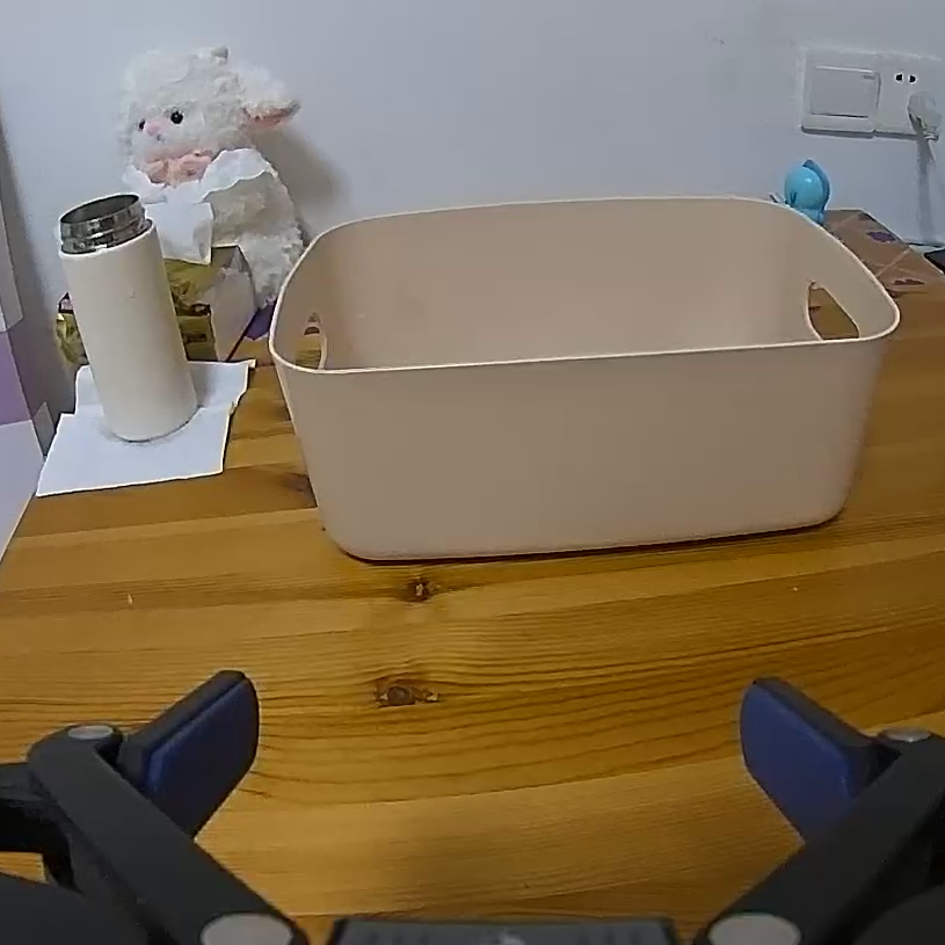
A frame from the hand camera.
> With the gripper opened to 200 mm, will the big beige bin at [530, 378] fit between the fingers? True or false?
False.
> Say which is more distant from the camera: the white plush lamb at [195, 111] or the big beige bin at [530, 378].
The white plush lamb.
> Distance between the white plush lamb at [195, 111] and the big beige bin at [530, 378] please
0.45 m.
